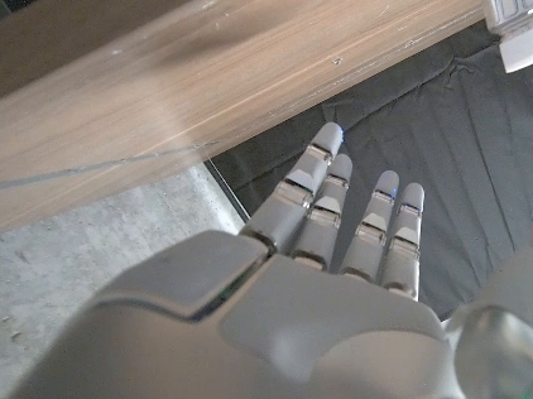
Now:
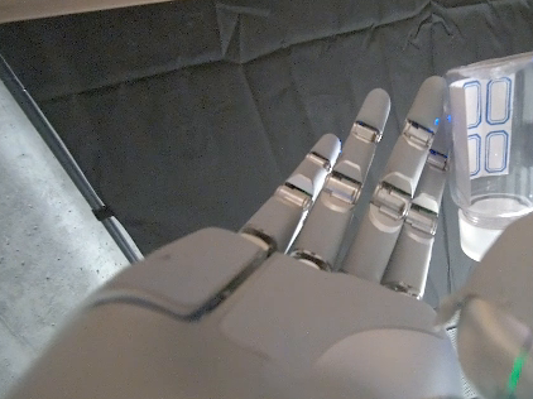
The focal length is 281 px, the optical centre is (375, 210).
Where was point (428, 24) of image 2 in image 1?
[455, 72]
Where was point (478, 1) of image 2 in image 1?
[487, 45]
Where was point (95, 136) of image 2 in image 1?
hidden
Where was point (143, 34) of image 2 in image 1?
[284, 135]
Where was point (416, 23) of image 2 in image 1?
[447, 74]
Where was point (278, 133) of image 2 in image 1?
[367, 172]
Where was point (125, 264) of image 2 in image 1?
hidden
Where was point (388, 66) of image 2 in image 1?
[433, 107]
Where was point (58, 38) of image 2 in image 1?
[243, 151]
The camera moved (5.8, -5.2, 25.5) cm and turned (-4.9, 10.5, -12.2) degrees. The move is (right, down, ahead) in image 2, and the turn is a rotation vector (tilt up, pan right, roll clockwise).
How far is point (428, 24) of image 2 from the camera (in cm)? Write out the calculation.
In image 1: (455, 72)
Lens distortion: small, but non-square pixels can throw off triangulation
Depth ≈ 58.2 cm
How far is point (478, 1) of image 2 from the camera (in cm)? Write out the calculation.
In image 1: (487, 45)
Lens distortion: small, but non-square pixels can throw off triangulation
Depth ≈ 58.4 cm
